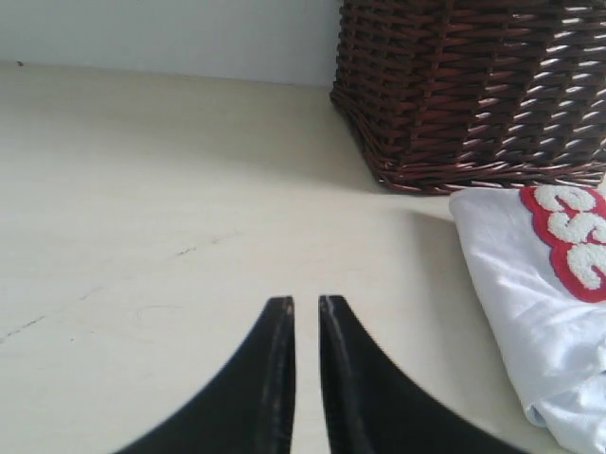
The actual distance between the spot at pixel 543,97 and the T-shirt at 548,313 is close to 21.5 centimetres.
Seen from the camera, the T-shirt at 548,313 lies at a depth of 32.1 centimetres.
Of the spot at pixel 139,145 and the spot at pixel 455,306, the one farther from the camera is the spot at pixel 139,145.
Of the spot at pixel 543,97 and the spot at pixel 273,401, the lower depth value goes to the spot at pixel 273,401.
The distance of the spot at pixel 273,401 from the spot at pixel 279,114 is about 53.4 centimetres.
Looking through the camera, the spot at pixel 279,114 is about 59.2 centimetres away.
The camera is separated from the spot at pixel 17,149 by 46.0 centimetres.
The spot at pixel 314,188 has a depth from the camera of 47.0 centimetres.
